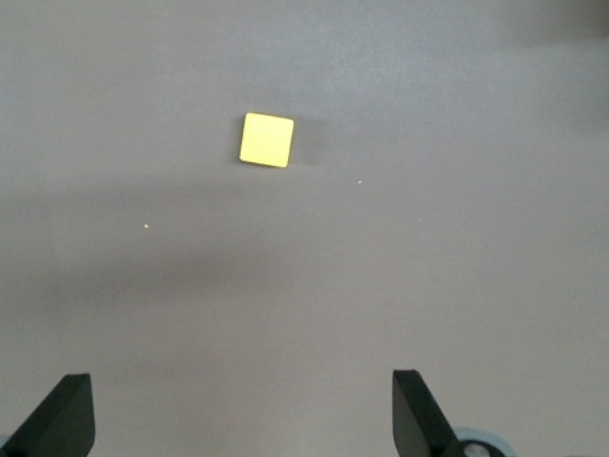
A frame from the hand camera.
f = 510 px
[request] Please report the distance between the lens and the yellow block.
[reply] Approximately 52.3cm.
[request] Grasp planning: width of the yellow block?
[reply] Approximately 4.9cm.
